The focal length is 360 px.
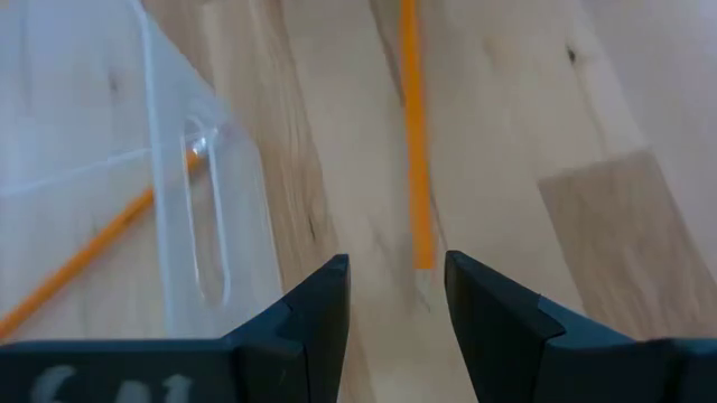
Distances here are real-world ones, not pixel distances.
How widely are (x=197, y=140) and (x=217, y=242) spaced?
0.172 ft

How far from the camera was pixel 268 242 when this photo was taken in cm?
16.5

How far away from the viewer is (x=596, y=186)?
14.4cm

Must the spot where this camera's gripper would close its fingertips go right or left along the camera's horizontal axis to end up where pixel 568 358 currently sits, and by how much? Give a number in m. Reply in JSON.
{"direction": "right", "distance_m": 0.020}

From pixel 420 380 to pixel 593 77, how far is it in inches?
5.70

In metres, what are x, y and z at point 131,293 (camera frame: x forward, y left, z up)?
(0.173, 0.110, -0.042)

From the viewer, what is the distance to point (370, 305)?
15.2 cm

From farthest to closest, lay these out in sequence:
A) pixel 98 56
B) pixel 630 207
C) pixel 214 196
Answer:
pixel 98 56
pixel 214 196
pixel 630 207

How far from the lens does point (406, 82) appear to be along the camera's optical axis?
168 mm

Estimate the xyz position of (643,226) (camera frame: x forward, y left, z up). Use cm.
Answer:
(13.8, -10.9, -0.8)

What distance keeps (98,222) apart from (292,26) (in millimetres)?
142

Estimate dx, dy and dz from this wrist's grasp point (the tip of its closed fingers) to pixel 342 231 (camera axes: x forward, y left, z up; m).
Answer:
(0.051, 0.019, 0.008)

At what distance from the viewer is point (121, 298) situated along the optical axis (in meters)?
0.173

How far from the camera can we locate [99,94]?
0.201m

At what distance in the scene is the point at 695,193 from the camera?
0.138 m

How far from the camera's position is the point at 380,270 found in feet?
0.504

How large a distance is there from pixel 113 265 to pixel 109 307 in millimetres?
20

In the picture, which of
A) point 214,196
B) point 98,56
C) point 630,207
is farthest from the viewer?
point 98,56

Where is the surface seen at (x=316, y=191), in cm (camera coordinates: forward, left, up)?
(16.6, 2.1, 0.6)

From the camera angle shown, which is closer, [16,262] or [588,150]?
[588,150]

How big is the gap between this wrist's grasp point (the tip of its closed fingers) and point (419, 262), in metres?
0.044

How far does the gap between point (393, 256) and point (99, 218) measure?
152 mm

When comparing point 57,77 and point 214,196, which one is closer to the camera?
point 214,196

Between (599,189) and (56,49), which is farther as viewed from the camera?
(56,49)

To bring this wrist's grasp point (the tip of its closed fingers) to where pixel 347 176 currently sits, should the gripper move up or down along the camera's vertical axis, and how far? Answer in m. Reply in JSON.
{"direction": "up", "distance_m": 0.032}

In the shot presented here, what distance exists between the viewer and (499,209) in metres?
0.150

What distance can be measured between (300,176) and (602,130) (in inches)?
5.12
